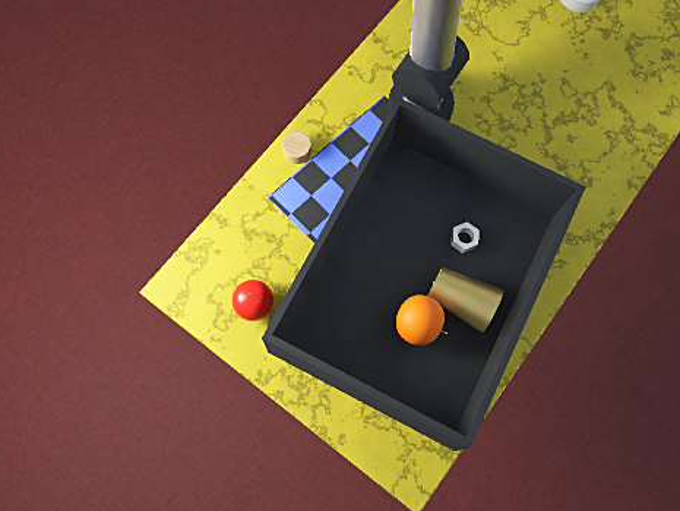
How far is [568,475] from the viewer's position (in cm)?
192.6

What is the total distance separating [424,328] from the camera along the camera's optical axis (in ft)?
3.34

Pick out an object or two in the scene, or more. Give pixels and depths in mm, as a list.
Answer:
- cylinder (297, 147): 1138 mm
- cup (465, 297): 1036 mm
- nut (470, 232): 1119 mm

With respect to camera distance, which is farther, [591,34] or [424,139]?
[591,34]

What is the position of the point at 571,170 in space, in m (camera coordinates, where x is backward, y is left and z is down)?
(-1.168, -0.372, -0.136)

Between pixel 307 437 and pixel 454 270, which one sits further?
pixel 307 437

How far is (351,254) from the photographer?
3.661 ft

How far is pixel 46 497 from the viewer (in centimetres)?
188.3

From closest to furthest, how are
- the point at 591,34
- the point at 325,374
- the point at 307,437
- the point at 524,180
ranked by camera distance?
1. the point at 325,374
2. the point at 524,180
3. the point at 591,34
4. the point at 307,437

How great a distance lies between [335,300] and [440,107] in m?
0.35

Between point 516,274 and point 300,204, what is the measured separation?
0.35m

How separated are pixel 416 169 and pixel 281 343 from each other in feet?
1.24

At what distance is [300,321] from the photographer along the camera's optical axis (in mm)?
1084

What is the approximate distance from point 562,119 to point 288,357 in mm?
598

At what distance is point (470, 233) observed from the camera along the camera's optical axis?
1.12m

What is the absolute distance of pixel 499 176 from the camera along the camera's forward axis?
110.6cm

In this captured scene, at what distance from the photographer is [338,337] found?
1.08 m

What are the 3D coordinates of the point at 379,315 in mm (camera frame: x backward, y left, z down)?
(-1090, -59, 89)
